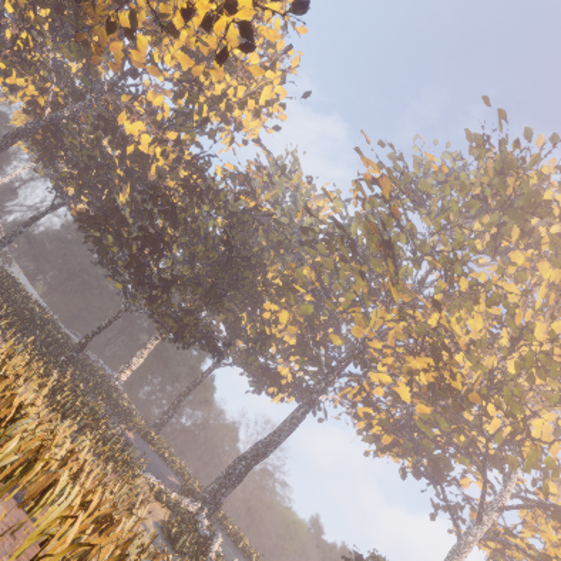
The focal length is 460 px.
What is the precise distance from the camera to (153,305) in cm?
2988

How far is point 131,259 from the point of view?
2868cm

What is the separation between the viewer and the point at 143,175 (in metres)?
42.0

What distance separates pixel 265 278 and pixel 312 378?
35.2 ft

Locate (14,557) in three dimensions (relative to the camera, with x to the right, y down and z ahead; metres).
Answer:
(-3.63, 3.70, 6.43)

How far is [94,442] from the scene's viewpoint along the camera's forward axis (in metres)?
22.5

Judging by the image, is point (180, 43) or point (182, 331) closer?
point (180, 43)

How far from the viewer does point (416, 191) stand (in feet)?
132

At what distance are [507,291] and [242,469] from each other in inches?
834

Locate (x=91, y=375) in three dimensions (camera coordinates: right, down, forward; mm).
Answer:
(-17044, 8210, 40960)

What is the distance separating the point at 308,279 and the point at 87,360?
26.3 meters

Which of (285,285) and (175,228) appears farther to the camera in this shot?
(285,285)

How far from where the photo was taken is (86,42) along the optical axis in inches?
1214

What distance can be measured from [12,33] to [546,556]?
1934 inches

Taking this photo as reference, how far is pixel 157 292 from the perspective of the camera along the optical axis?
29.1 metres

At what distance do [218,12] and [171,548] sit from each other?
23.7m

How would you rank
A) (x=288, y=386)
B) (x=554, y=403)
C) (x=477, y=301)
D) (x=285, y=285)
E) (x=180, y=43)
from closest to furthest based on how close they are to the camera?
(x=180, y=43) → (x=554, y=403) → (x=477, y=301) → (x=285, y=285) → (x=288, y=386)

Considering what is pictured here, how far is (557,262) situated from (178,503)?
98.4 feet

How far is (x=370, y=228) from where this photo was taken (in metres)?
29.0

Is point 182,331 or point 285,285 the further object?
point 285,285

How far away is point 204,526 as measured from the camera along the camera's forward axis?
27.7 meters

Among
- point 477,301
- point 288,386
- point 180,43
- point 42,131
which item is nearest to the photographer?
point 180,43

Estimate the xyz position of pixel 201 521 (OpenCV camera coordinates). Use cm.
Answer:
(-493, 1427, 2917)
